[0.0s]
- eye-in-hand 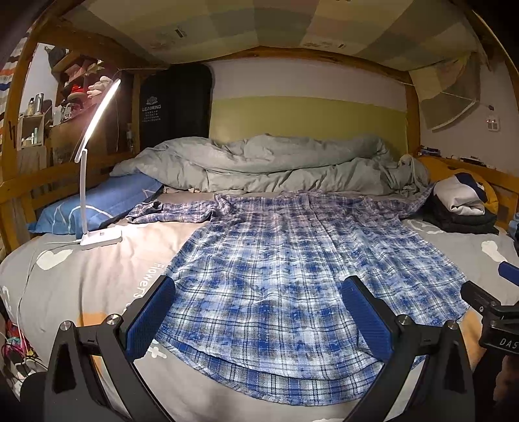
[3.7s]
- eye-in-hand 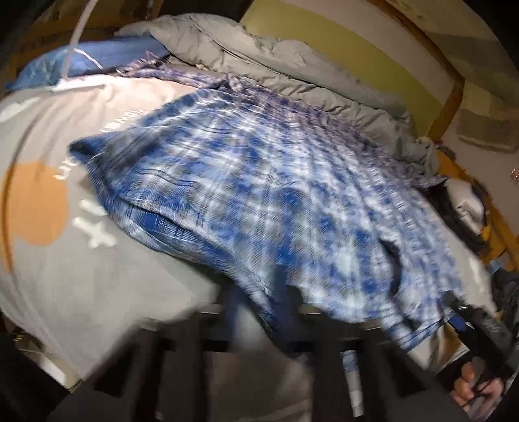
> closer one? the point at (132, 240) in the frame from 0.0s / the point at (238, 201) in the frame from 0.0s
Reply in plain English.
For the point at (132, 240) in the frame from 0.0s versus the point at (238, 201) in the frame from 0.0s, closer to the camera is the point at (132, 240) in the frame from 0.0s.
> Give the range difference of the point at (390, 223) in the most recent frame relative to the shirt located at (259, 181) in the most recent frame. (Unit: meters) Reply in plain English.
The offset in depth of the point at (390, 223) in the most recent frame relative to the shirt located at (259, 181) in the most recent frame is 0.047 m.
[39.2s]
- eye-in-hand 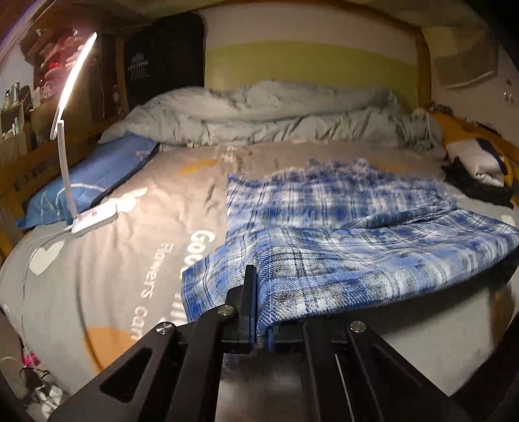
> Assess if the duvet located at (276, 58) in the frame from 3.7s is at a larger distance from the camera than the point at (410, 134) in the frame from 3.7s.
No
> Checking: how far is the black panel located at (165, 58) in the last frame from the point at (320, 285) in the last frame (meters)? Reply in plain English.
Going straight from the black panel located at (165, 58) in the last frame to the point at (320, 285) in the last frame covers 1.285 m.
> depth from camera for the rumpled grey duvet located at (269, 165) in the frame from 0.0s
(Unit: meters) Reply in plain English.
The camera sees the rumpled grey duvet located at (269, 165) in the frame from 0.0s at a depth of 0.863 m.
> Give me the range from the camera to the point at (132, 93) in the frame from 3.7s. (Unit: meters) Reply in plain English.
Seen from the camera, the point at (132, 93) in the frame from 3.7s lies at a depth of 0.236 m.
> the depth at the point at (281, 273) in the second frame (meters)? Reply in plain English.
The camera sees the point at (281, 273) in the second frame at a depth of 0.117 m.
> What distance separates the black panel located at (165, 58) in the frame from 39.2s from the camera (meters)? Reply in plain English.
In camera coordinates, the black panel located at (165, 58) in the frame from 39.2s has a depth of 0.767 m.
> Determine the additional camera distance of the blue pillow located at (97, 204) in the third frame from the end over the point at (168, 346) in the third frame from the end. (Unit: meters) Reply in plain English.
The blue pillow located at (97, 204) in the third frame from the end is more remote from the camera than the point at (168, 346) in the third frame from the end by 0.302 m.
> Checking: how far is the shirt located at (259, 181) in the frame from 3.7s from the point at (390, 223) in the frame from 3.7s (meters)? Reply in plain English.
The distance of the shirt located at (259, 181) in the frame from 3.7s from the point at (390, 223) in the frame from 3.7s is about 0.179 m.
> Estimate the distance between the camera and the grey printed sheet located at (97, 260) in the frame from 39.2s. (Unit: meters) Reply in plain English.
The z-distance from the camera to the grey printed sheet located at (97, 260) in the frame from 39.2s is 0.249 m.
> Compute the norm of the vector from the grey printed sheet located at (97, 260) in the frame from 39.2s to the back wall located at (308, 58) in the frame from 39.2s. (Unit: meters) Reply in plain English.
The actual distance between the grey printed sheet located at (97, 260) in the frame from 39.2s and the back wall located at (308, 58) in the frame from 39.2s is close to 1.269 m.
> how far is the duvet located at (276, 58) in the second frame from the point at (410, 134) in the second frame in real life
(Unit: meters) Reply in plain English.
Between the point at (410, 134) in the second frame and the duvet located at (276, 58) in the second frame, the distance is 0.885 m.
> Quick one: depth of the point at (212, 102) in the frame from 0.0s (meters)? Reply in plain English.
The camera sees the point at (212, 102) in the frame from 0.0s at a depth of 1.116 m.
